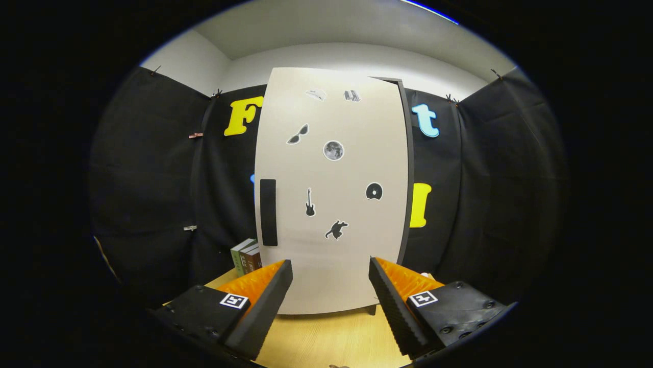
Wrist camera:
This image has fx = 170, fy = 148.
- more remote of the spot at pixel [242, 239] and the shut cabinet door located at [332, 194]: spot at pixel [242, 239]
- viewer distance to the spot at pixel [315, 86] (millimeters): 320
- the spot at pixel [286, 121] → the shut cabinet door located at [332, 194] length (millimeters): 204
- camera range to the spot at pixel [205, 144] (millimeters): 857
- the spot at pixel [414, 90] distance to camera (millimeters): 869
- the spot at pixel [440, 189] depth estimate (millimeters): 916
